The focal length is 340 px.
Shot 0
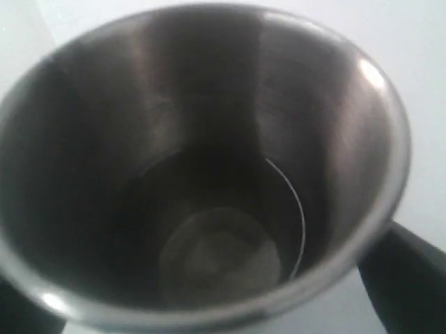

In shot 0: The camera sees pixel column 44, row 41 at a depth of 12 in.
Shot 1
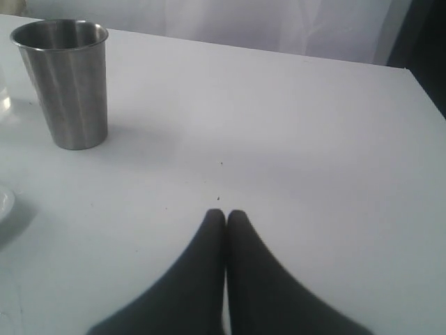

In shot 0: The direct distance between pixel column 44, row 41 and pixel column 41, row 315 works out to 11 in.
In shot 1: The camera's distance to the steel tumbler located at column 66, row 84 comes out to 13 in.
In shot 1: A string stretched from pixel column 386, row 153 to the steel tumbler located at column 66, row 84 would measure 15 in.
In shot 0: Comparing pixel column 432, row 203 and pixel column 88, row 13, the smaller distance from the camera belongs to pixel column 432, row 203.
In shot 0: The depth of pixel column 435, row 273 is 3 in.
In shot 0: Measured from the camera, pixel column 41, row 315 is 3 in away.
